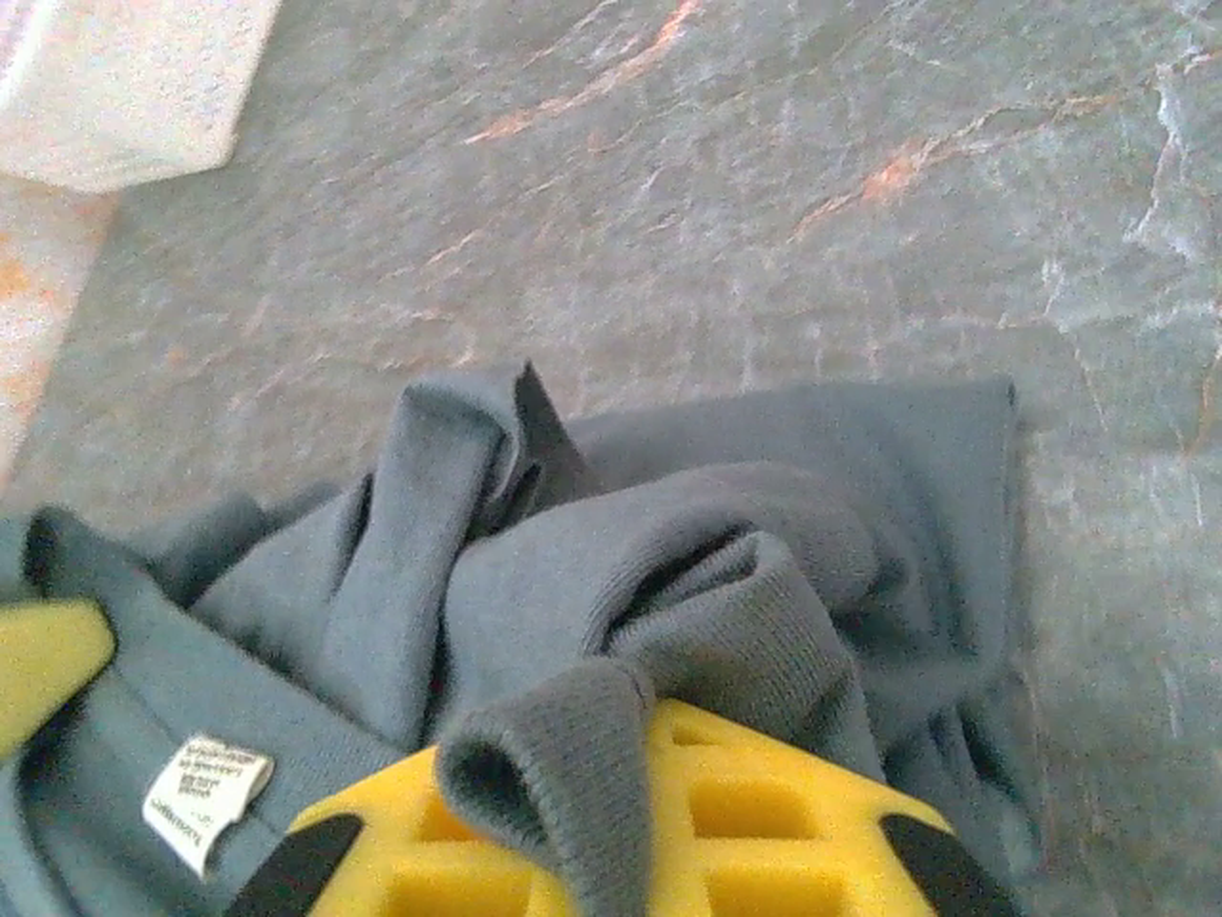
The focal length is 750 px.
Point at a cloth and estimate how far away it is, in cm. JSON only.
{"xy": [783, 562], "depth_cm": 9.2}
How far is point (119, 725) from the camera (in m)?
0.158
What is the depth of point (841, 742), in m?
0.096
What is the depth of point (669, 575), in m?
0.098
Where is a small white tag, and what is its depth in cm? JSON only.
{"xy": [210, 782], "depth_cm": 12.7}
